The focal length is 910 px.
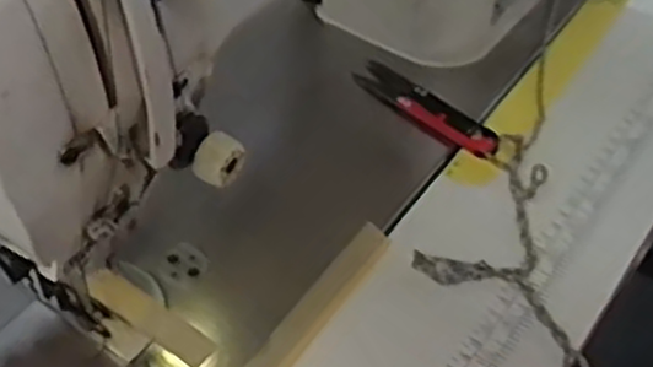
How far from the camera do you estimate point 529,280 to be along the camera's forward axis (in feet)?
1.581

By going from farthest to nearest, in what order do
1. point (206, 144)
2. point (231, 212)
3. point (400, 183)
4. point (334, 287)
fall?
point (400, 183) > point (231, 212) > point (334, 287) > point (206, 144)

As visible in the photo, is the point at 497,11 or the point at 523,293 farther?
the point at 497,11

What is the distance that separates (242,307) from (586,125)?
0.775 ft

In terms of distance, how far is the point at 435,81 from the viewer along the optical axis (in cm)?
62.6

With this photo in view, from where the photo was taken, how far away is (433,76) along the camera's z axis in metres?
0.624

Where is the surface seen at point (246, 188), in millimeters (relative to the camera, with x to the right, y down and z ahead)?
(-46, 3, 524)

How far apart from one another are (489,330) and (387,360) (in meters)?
0.058

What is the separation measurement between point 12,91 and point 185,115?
0.089m

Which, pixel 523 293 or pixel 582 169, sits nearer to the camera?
pixel 523 293

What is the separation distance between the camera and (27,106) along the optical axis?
290mm

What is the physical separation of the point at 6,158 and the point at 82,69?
39 millimetres

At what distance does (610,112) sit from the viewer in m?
0.569

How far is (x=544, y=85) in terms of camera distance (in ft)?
1.952

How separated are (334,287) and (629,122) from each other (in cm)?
22.7

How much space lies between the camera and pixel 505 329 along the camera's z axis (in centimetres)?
45.8

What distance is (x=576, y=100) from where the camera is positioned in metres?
0.572

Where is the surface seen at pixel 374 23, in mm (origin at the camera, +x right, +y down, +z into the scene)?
(33, -110, 625)

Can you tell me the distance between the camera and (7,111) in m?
0.284

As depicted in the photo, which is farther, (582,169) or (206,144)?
(582,169)

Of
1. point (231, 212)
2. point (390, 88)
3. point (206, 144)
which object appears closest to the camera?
point (206, 144)

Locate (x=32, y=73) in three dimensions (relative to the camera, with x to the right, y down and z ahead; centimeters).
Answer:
(-9.3, -3.5, 28.6)

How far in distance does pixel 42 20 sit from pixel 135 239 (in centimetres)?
23.4
